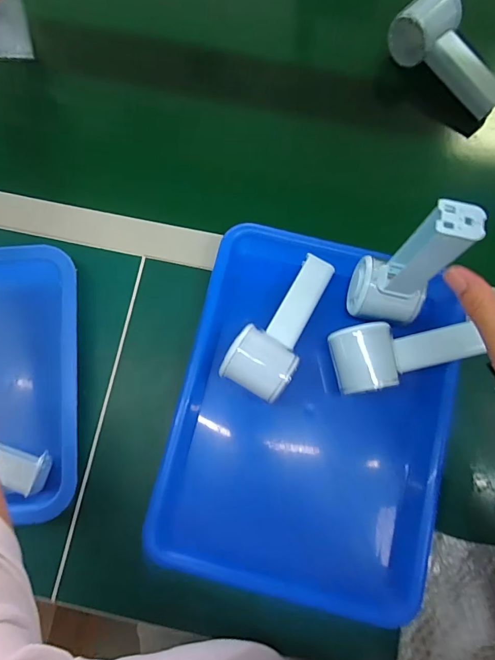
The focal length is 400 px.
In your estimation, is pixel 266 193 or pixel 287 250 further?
pixel 266 193

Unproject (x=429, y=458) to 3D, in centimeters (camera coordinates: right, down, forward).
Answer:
(16.8, 12.0, 37.5)

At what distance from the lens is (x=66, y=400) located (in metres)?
0.368

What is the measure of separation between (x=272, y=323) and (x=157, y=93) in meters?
0.674

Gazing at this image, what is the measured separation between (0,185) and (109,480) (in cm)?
64.2

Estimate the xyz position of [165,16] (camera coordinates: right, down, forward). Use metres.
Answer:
(-0.149, -0.560, 0.755)

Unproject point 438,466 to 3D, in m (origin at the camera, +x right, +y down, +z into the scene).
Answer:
(0.174, 0.126, 0.370)

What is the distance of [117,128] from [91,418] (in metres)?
0.688

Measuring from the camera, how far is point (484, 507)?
387 millimetres

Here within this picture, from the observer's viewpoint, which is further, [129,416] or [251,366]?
[129,416]

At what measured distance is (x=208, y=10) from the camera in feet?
2.458

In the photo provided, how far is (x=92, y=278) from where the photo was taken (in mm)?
435

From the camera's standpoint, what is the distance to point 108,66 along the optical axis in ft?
2.589

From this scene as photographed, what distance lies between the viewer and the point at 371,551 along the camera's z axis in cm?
37.1

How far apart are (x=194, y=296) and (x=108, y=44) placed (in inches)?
24.75

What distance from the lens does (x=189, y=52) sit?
79.1 cm

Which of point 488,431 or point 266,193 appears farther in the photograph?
point 266,193

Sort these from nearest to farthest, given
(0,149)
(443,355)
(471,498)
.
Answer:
(443,355)
(471,498)
(0,149)

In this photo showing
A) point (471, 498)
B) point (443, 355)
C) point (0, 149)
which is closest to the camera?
point (443, 355)

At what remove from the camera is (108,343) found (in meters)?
0.413

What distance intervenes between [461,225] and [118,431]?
1.125 ft

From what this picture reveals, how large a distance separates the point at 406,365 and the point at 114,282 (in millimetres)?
305

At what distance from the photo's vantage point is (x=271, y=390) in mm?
358
